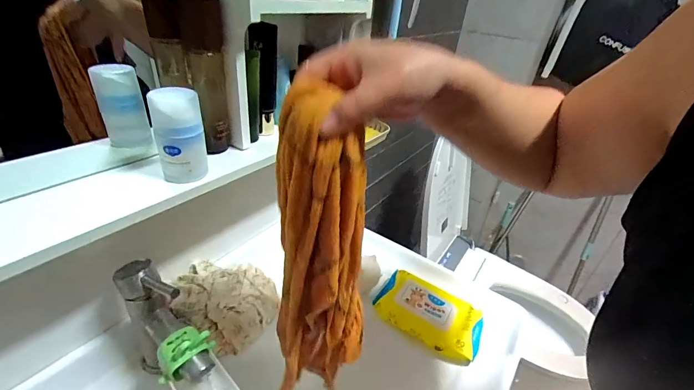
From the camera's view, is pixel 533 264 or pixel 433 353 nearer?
pixel 433 353

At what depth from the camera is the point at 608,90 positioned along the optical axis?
0.26 meters

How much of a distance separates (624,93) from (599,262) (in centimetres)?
148.5

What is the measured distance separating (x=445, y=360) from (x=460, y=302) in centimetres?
9.8

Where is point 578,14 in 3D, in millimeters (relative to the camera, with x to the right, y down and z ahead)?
(764, -594, 1092)

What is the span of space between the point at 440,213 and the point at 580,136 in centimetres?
98.1

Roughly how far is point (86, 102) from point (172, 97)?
28.8 cm

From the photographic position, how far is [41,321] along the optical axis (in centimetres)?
40.3

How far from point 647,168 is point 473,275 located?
0.94 metres

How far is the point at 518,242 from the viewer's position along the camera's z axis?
1.67 meters

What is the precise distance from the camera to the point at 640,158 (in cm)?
27.7

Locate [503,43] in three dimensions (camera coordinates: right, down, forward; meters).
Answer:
(0.491, -0.477, 1.043)

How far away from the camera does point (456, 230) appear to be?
4.245ft

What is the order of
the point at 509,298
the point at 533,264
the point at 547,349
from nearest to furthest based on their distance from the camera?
the point at 547,349 < the point at 509,298 < the point at 533,264

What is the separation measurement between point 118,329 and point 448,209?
1.07 m

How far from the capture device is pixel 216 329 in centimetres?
47.7

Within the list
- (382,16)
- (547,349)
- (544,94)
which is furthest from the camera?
(547,349)

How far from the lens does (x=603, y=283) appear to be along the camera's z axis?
146.5cm

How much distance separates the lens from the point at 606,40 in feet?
3.50

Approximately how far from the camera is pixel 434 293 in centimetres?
56.1

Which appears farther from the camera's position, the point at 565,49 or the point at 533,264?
the point at 533,264

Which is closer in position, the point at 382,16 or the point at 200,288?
the point at 200,288

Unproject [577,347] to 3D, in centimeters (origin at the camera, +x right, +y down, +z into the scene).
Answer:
(68.9, 45.5, 99.2)
